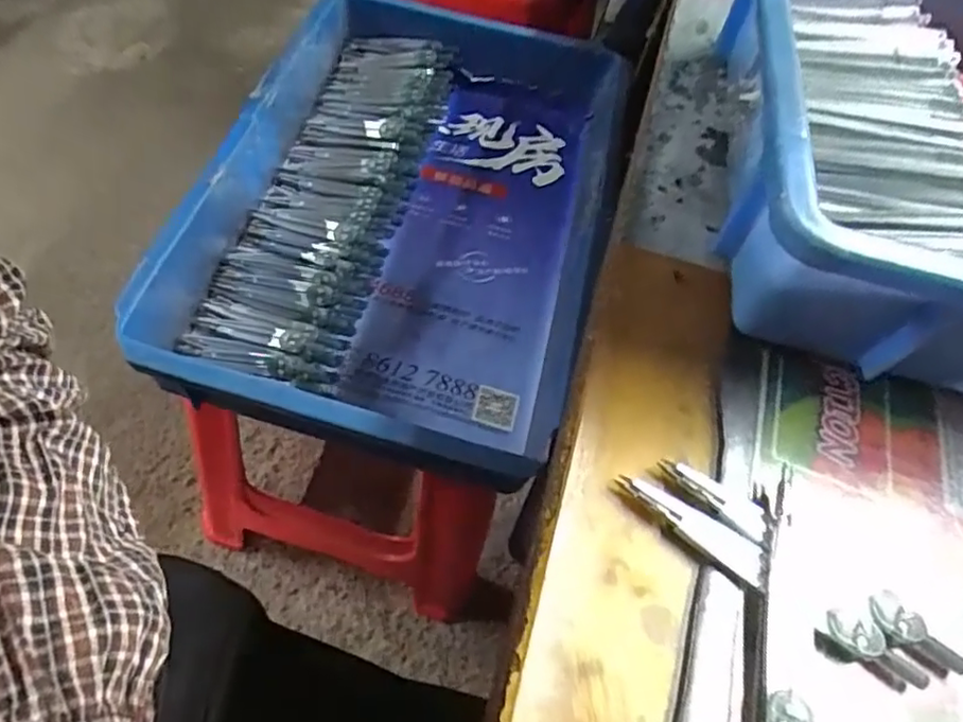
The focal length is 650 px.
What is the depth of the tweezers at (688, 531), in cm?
24.5
